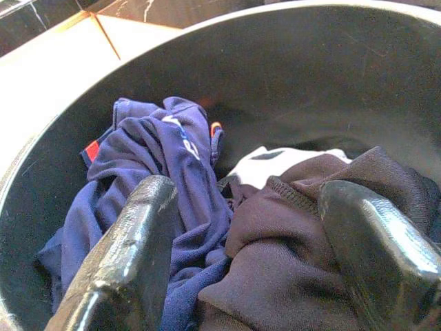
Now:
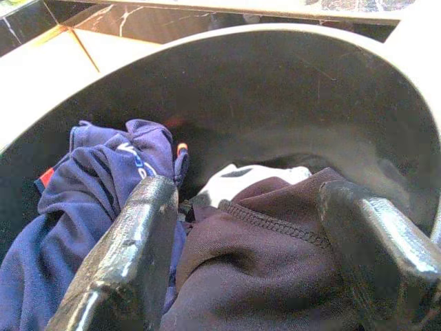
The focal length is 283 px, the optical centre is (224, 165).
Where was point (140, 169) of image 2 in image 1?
[185, 141]
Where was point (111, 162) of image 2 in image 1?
[159, 131]
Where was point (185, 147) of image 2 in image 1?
[219, 126]
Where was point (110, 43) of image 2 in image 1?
[133, 29]
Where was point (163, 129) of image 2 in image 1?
[199, 107]
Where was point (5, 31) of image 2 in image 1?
[31, 16]
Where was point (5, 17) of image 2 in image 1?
[31, 2]
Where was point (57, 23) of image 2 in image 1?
[81, 9]
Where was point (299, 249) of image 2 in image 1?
hidden
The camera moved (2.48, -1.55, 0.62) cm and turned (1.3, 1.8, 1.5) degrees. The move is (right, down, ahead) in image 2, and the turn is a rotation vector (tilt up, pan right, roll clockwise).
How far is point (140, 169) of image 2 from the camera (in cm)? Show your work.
Match in image 1: (185, 141)
Lens distortion: small
Without the rotation = (185, 141) rotated by (-1.3, -1.8, -1.5) degrees = (175, 149)
Disparity in x = 175 - 140 = 35 px
Pixels from centre = 175 - 224 = -49 px
Depth = (focal length × move right - pixels from centre × move ahead) / disparity = (283 × 2.48 - (-49) × 0.62) / 35 = (701.84 - (-30.38)) / 35 = 732.22 / 35 = 20.9 cm
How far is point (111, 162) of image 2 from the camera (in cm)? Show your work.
Match in image 1: (159, 131)
Lens distortion: small
Without the rotation = (159, 131) rotated by (-1.3, -1.8, -1.5) degrees = (149, 139)
Disparity in x = 149 - 111 = 38 px
Pixels from centre = 149 - 224 = -75 px
Depth = (focal length × move right - pixels from centre × move ahead) / disparity = (283 × 2.48 - (-75) × 0.62) / 38 = (701.84 - (-46.5)) / 38 = 748.34 / 38 = 19.7 cm
